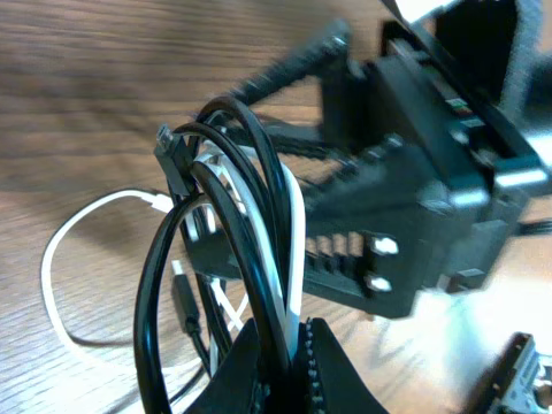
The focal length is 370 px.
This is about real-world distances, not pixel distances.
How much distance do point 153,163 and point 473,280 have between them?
0.205m

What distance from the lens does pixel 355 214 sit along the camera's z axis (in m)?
0.101

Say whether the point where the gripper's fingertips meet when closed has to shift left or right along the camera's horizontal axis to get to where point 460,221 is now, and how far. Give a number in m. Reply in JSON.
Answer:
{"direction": "right", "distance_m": 0.048}

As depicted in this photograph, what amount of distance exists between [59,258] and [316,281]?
0.526 feet

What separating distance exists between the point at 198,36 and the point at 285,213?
0.805 ft

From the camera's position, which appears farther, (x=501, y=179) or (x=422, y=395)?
(x=422, y=395)

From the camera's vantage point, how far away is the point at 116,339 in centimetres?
22.5

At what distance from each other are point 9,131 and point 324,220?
0.194 metres

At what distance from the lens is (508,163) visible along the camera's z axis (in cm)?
9.4

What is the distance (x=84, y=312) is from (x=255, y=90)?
160 mm

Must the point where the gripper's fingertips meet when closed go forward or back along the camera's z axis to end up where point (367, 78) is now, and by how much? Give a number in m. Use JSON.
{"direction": "forward", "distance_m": 0.048}

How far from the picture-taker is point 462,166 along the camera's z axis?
9.5cm

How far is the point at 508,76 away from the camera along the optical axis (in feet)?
0.362

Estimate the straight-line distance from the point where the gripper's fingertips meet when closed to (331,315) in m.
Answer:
0.258

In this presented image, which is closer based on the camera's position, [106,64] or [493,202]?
[493,202]

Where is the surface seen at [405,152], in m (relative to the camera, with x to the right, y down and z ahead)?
(0.034, -0.014, 0.098)

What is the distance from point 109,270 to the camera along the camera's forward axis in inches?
8.98

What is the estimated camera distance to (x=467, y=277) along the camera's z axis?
122 mm

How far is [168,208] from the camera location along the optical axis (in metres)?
0.255

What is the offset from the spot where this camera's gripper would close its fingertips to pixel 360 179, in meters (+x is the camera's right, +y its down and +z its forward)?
(0.021, -0.041, 0.004)

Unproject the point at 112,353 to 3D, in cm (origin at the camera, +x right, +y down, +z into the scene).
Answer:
(-9.7, 8.7, 22.2)

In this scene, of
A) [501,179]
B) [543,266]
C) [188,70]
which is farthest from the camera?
[543,266]

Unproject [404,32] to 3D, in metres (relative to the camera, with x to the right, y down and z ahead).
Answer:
(0.051, -0.070, 0.148)

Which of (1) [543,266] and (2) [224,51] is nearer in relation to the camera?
(2) [224,51]

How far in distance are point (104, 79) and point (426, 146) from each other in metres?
0.217

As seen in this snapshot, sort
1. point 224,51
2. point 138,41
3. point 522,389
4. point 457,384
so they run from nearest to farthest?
point 138,41
point 224,51
point 457,384
point 522,389

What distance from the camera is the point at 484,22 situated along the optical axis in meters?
0.117
